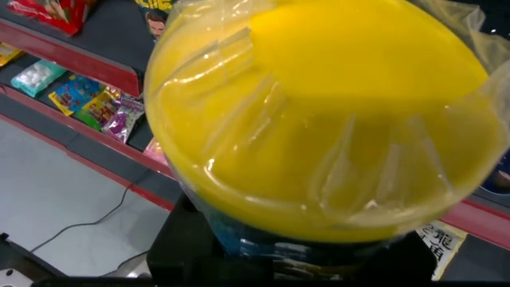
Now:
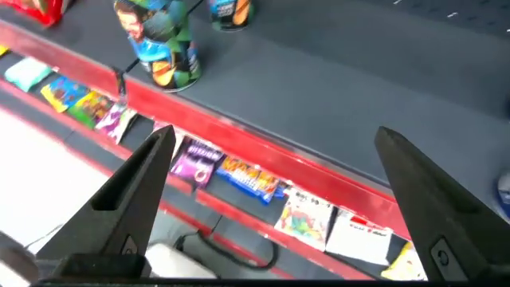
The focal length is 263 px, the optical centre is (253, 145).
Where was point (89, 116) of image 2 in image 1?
[96, 119]
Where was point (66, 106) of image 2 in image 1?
[73, 110]
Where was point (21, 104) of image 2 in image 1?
[23, 111]
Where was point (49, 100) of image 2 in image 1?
[56, 104]
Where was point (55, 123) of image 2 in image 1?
[57, 129]
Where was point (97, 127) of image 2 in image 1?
[104, 129]
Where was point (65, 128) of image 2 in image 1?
[68, 133]
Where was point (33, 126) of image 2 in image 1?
[35, 132]
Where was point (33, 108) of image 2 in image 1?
[34, 115]
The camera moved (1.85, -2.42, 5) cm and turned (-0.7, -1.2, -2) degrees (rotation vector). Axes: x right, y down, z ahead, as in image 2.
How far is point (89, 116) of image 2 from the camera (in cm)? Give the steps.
Match in image 1: (96, 119)
Lens distortion: small
With the camera's turn undone = (96, 119) rotated by (0.7, 1.2, 2) degrees = (104, 111)
Disparity in x = 104 - 89 = 15 px
Pixels from centre = 104 - 253 = -149 px
Depth = (focal length × move right - pixels from centre × move ahead) / disparity = (263 × 1.85 - (-149) × 5) / 15 = (486.55 - (-745)) / 15 = 1231.55 / 15 = 82.1 cm
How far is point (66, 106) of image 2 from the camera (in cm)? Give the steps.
Match in image 1: (73, 110)
Lens distortion: small
With the camera's turn undone = (73, 110) rotated by (0.7, 1.2, 2) degrees = (82, 101)
Disparity in x = 82 - 66 = 16 px
Pixels from centre = 82 - 253 = -171 px
Depth = (focal length × move right - pixels from centre × move ahead) / disparity = (263 × 1.85 - (-171) × 5) / 16 = (486.55 - (-855)) / 16 = 1341.55 / 16 = 83.8 cm
